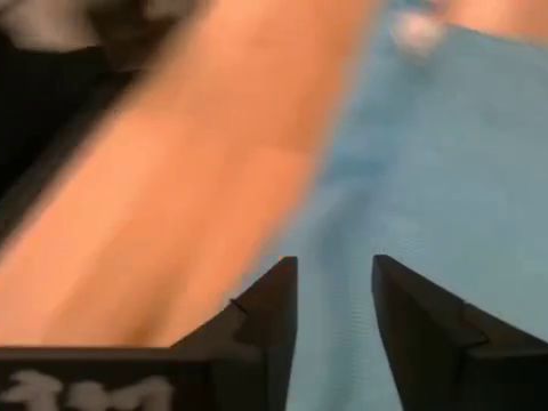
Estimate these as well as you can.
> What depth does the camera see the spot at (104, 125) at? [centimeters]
22.8 cm
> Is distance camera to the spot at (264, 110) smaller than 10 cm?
no
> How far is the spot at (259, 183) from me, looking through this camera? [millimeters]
199 mm
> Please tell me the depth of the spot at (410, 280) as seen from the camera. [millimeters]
84 mm
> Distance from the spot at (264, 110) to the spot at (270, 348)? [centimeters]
18.2 cm
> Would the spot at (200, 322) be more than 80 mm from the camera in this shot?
yes
